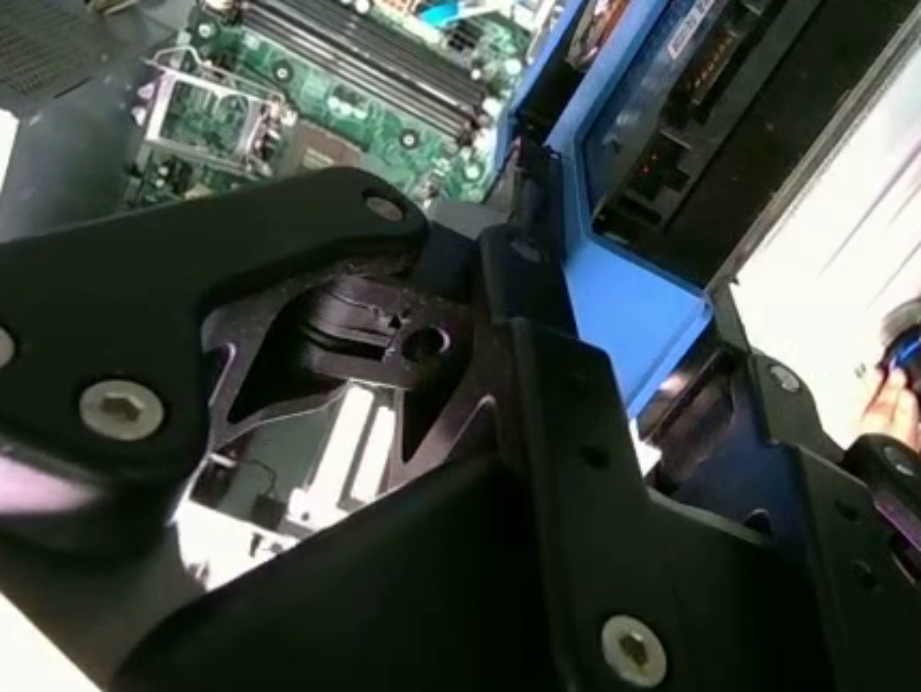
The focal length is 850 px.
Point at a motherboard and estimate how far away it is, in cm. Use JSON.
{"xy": [305, 67], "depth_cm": 45.5}
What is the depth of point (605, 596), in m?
0.068
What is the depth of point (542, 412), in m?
0.084
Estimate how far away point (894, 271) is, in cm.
52.6
